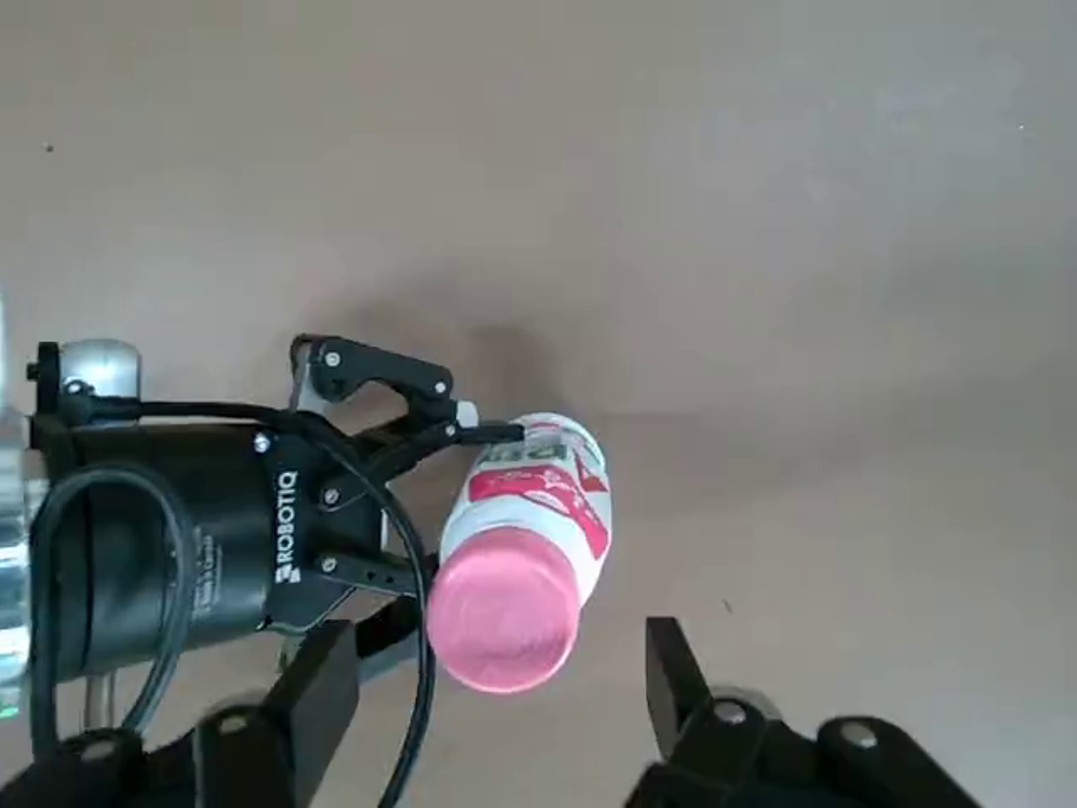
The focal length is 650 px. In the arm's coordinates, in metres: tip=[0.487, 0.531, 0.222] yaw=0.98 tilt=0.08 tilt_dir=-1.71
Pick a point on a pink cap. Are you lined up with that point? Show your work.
Pink cap: pixel (502, 611)
Spot straight below the gripper: (510, 612)
Offset right in the image: about -0.002 m
Offset up in the image: about 0.000 m
Image right, in the arm's axes = (cos(yaw), sin(yaw)) = (cos(0.98), sin(0.98)) = (0.557, 0.830)
Image up, in the arm's axes = (-sin(yaw), cos(yaw)) = (-0.830, 0.557)
Move = offset right * image right + offset up * image up = -0.002 * (0.557, 0.830) + 0.000 * (-0.830, 0.557) = (-0.001, -0.002) m
New position = tip + move = (0.487, 0.531) + (-0.001, -0.002) = (0.486, 0.529) m
Length of the move = sqrt((-0.001)^2 + (-0.002)^2) = 0.002 m
Lined up (within 0.02 m)? 0.002 < 0.02, so yes
